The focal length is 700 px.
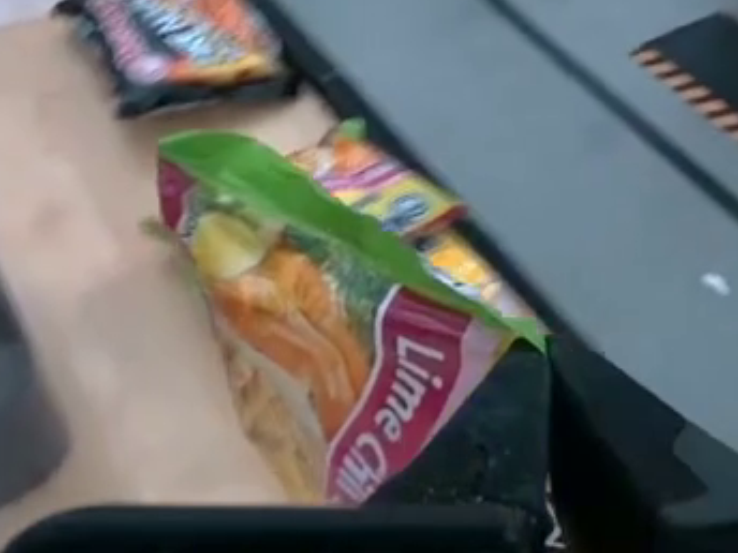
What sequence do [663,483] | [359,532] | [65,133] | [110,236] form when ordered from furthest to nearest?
[65,133] → [110,236] → [663,483] → [359,532]

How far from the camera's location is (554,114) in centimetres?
176.3

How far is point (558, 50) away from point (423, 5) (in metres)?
0.424

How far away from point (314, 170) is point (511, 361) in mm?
318

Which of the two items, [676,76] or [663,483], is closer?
[663,483]

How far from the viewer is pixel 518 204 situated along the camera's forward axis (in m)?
1.571

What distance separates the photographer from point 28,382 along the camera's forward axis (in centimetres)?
28.5

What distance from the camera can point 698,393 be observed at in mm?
1297

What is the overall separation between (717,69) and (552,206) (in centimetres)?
82.0

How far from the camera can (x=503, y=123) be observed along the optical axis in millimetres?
1732

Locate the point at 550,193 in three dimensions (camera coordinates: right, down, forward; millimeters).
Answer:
(431, -195, 1597)

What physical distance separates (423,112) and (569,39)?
0.572 m

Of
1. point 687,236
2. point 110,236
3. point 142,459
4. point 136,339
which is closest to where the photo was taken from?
point 142,459

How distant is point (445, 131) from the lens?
5.606 ft

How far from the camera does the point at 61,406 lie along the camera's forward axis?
1.183ft

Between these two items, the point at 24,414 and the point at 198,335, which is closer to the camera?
the point at 24,414

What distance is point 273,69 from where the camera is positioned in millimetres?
478

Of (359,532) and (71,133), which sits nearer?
(359,532)

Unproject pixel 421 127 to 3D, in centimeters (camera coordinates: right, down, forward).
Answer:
(13.5, -37.0, 171.0)

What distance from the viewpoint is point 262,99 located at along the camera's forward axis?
48.8 cm

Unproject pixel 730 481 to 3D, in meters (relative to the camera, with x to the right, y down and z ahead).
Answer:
(0.032, 0.018, 0.058)

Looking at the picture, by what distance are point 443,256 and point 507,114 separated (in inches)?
57.88

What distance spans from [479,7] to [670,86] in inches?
24.19
